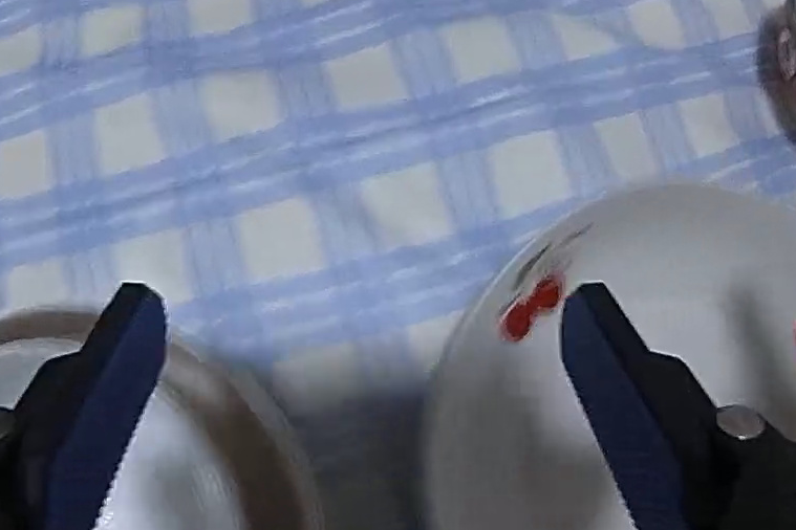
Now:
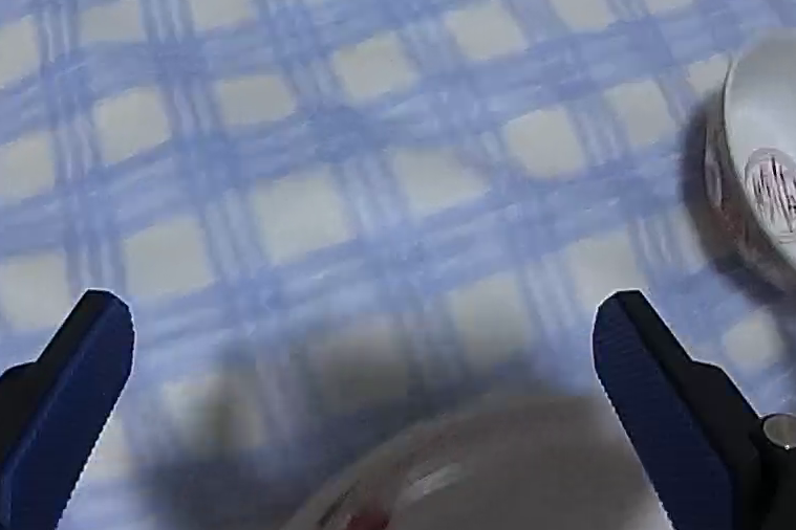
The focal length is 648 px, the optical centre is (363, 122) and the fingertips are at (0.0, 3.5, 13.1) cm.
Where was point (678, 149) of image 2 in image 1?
[754, 44]
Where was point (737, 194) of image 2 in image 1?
out of view
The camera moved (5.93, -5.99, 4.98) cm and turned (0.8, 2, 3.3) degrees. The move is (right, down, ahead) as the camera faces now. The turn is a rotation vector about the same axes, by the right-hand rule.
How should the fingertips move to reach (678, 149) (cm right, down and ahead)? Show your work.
Same point in image 1: (754, 44)
Lens distortion: too large to triangulate
Depth ≈ 25.1 cm
Right of the camera ≈ 13.3 cm
Down from the camera ≈ 1.1 cm
From the fingertips = (right, down, depth) - fingertips = (13.3, 1.1, 25.1) - (0.0, 3.5, 13.1) = (13.3, -2.4, 12.0) cm
Is that point where the fingertips would close? no
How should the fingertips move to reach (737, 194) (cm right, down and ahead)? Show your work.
Same point in image 1: out of view, so can't triangulate
Depth ≈ 19.2 cm
Right of the camera ≈ 12.7 cm
Down from the camera ≈ 2.4 cm
From the fingertips = (right, down, depth) - fingertips = (12.7, 2.4, 19.2) - (0.0, 3.5, 13.1) = (12.7, -1.1, 6.1) cm
Is that point where the fingertips would close? no
